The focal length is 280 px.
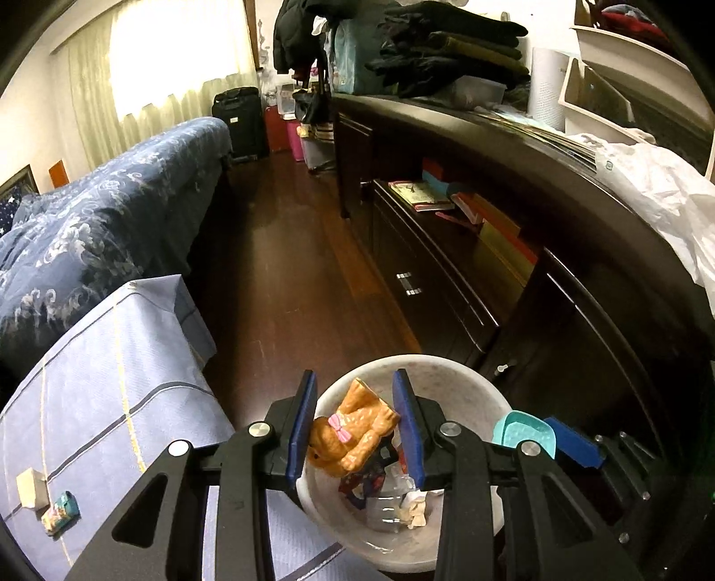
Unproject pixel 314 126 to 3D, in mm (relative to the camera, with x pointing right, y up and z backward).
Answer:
(-231, 1102, -1396)

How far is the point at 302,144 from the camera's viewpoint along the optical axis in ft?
5.768

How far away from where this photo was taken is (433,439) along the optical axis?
2.92 inches

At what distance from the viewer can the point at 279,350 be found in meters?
0.797

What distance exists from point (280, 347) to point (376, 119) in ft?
2.324

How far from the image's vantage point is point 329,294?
0.952 meters

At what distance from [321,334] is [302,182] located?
1.300 m

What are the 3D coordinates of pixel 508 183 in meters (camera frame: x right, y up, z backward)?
(0.194, 0.154, -0.275)

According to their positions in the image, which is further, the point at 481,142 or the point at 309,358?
the point at 309,358

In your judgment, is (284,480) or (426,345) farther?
(426,345)

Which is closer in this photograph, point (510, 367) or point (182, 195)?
point (510, 367)

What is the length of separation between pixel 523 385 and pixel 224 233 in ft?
4.680

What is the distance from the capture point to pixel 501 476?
0.060m

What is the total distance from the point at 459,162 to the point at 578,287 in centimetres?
26.1

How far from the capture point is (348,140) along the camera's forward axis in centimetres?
86.0

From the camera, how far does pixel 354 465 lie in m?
0.091

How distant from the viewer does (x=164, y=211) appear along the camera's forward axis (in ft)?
1.915
